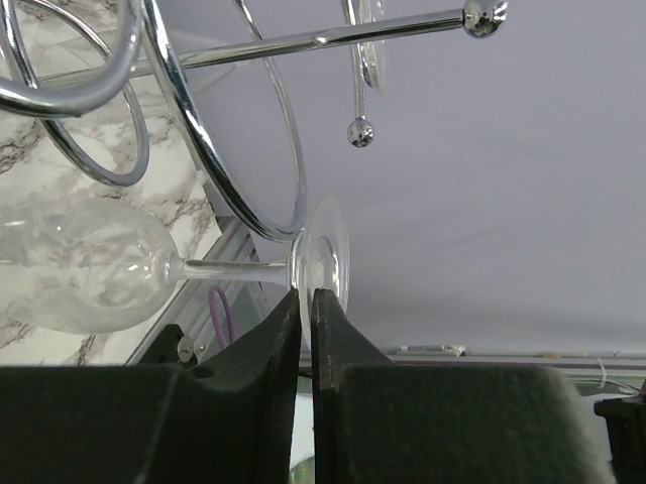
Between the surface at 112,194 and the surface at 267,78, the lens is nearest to the surface at 112,194.
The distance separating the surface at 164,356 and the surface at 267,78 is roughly 13.2 inches.
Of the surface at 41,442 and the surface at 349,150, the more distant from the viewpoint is the surface at 349,150.
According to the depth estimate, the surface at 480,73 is 16.4 inches from the camera.
